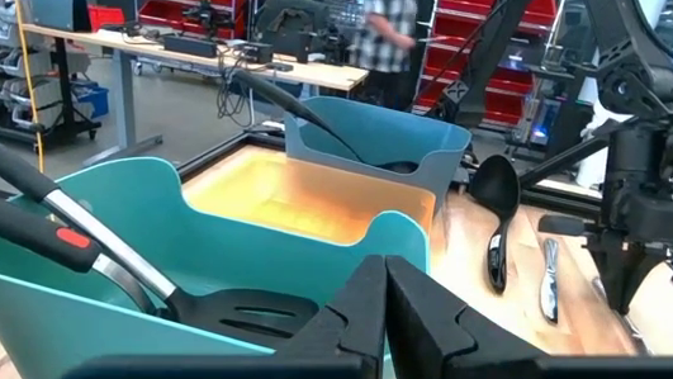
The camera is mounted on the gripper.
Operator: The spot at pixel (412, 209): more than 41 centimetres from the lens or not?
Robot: Yes.
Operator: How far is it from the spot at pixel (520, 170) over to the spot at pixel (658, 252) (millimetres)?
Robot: Approx. 350 millimetres.
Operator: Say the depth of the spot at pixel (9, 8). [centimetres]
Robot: Approx. 230.3 centimetres.
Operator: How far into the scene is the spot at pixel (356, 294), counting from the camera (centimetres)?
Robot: Approx. 7.9 centimetres.
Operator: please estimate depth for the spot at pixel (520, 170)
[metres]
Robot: Approx. 0.767 metres.
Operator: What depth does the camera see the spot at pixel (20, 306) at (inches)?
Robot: Approx. 8.7 inches.
